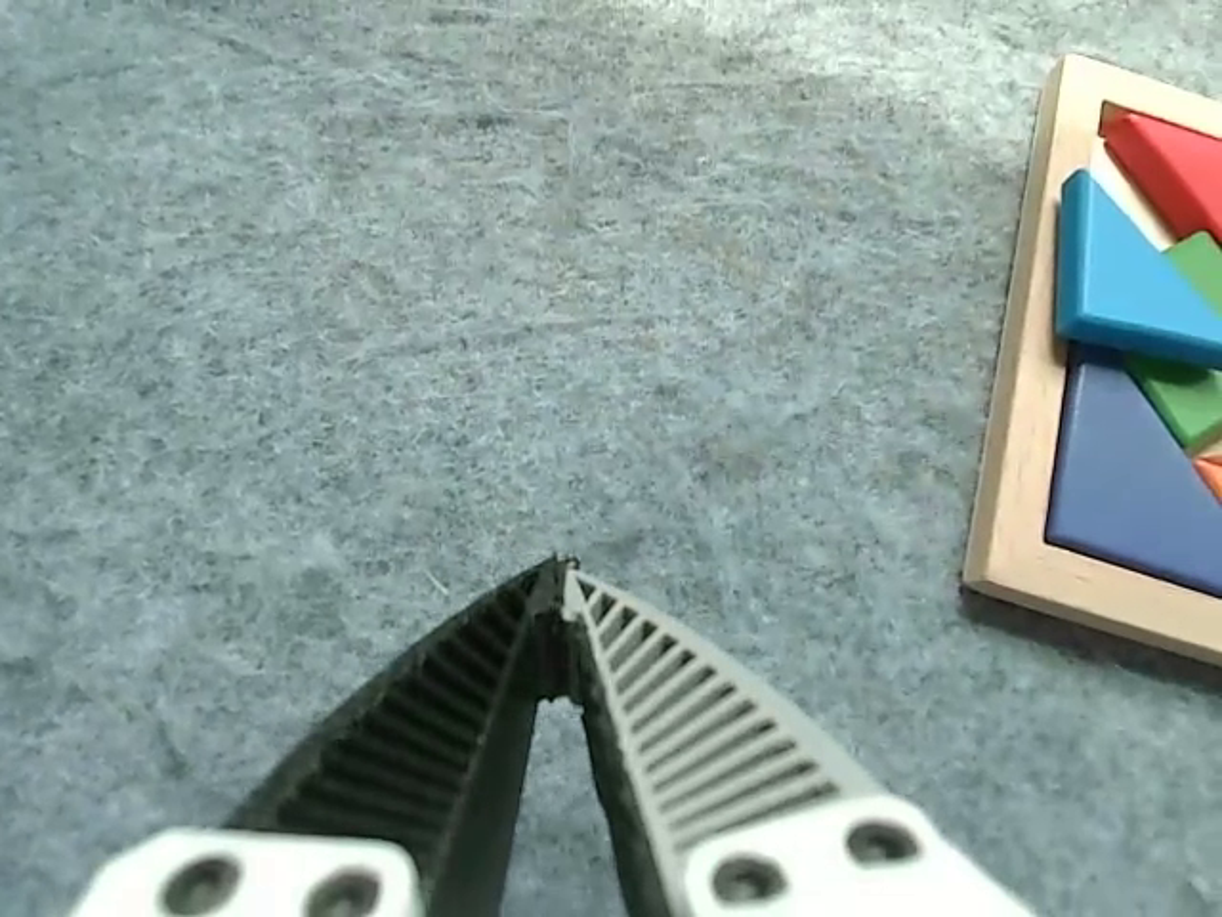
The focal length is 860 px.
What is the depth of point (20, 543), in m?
0.145
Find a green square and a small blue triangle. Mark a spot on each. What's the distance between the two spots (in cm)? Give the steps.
Green square: at (1186, 392), depth ≈ 16.6 cm
Small blue triangle: at (1127, 300), depth ≈ 16.0 cm
Gap across the image ≈ 2.2 cm
Depth gap = 16.6 - 16.0 = 0.6 cm
Straight-line distance = √(gap across the image² + depth gap²) = √(2.2² + 0.6²) = 2.3 cm
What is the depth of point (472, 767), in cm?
9.0
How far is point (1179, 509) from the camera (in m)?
0.160
